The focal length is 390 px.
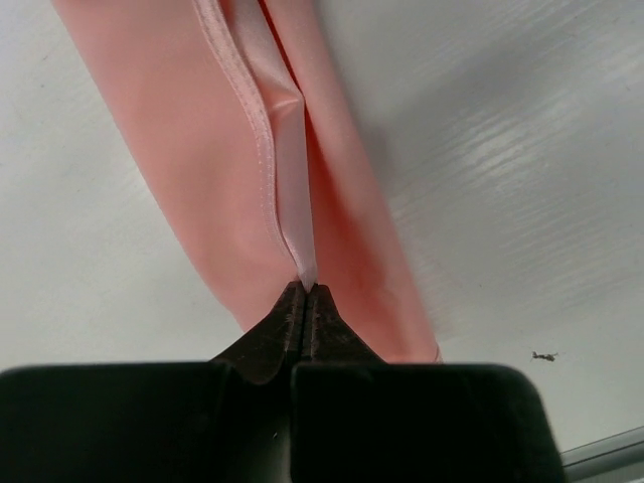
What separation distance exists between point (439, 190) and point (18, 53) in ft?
0.61

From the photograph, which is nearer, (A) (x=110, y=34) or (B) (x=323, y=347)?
(B) (x=323, y=347)

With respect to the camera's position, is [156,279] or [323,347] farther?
[156,279]

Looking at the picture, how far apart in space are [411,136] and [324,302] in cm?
8.6

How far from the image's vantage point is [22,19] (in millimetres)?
157

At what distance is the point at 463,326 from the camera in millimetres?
199

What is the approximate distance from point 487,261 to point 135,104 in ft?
0.56

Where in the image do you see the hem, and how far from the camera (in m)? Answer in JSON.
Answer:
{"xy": [264, 132], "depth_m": 0.152}

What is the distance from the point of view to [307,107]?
0.15 m

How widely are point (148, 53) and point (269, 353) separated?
0.14 meters

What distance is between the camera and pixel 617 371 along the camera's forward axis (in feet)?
0.67

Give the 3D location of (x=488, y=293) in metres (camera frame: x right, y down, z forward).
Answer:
(0.079, 0.022, 0.190)

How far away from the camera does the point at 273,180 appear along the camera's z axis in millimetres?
153

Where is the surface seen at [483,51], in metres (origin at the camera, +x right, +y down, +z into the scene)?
(0.061, -0.075, 0.150)

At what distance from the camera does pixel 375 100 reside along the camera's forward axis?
0.523 ft

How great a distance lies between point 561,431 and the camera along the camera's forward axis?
0.22m

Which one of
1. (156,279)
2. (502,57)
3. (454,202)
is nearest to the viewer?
(502,57)

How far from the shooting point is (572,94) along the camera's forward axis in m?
0.15
